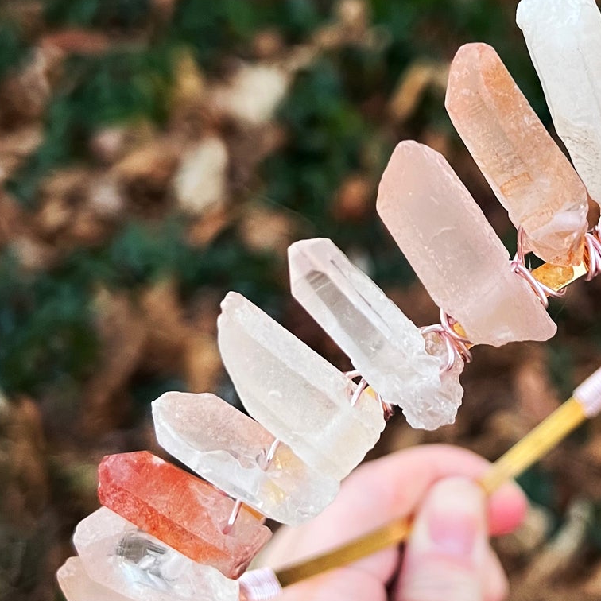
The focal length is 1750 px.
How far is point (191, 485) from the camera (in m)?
0.394
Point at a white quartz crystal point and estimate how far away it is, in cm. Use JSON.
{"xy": [594, 108], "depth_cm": 36.9}
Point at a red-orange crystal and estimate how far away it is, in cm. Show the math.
Location: (181, 511)
Endpoints: (99, 464), (255, 552)
Span in the image = sqrt((255 - 99)**2 + (552 - 464)**2) = 179 px
Real span ~ 4.0 cm
Depth = focal length * real span / span in the image = 1750 * 4.0 / 179 = 39.1 cm
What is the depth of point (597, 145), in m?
0.372
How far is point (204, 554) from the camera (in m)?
0.400
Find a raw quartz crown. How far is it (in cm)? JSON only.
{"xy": [478, 291], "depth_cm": 37.6}
